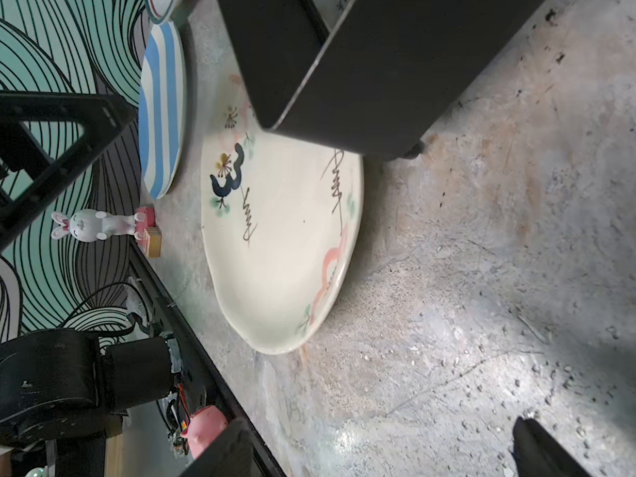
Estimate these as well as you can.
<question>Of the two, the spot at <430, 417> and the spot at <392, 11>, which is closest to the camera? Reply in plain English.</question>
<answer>Of the spot at <430, 417> and the spot at <392, 11>, the camera is closer to the spot at <392, 11>.</answer>
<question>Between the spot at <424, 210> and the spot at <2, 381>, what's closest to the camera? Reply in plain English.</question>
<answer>Comparing the spot at <424, 210> and the spot at <2, 381>, the smaller distance from the camera belongs to the spot at <424, 210>.</answer>
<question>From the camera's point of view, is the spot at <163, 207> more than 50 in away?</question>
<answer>no</answer>
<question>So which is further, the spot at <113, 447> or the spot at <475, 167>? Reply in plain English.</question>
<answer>Depth comparison of the spot at <113, 447> and the spot at <475, 167>: the farther is the spot at <113, 447>.</answer>
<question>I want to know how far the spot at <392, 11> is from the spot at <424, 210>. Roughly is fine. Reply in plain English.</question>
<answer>A straight line from the spot at <392, 11> to the spot at <424, 210> would be 3 in long.</answer>
